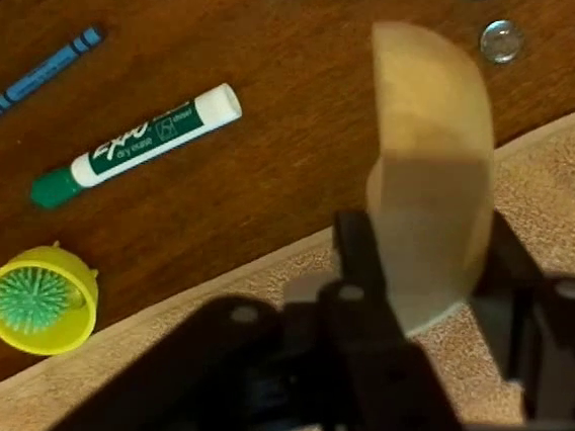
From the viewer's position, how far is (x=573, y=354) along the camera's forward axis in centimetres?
10.4

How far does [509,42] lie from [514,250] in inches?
9.33

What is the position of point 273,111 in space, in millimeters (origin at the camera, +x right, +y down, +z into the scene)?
(-7, -54, 380)

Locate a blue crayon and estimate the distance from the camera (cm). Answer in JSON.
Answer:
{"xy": [42, 73], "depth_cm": 36.6}

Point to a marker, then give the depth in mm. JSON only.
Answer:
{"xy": [136, 146], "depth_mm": 373}

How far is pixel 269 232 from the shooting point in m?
0.414

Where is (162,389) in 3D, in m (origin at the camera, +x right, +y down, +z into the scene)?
(-0.017, 0.024, 0.104)

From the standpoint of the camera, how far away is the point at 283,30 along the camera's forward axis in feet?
1.181

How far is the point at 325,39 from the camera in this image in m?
0.361

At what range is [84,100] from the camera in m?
0.380

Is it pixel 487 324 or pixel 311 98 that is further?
pixel 311 98

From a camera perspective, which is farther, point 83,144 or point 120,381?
point 83,144

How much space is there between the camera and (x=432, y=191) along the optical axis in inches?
6.03

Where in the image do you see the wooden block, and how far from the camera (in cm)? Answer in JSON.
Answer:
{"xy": [432, 172], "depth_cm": 15.3}

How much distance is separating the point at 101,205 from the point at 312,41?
0.484ft

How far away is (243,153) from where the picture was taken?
1.285 feet

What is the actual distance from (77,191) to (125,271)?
2.45 inches

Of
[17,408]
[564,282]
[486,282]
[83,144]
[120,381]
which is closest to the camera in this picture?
[120,381]

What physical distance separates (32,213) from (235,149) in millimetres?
121

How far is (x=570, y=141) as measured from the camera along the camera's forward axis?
378mm
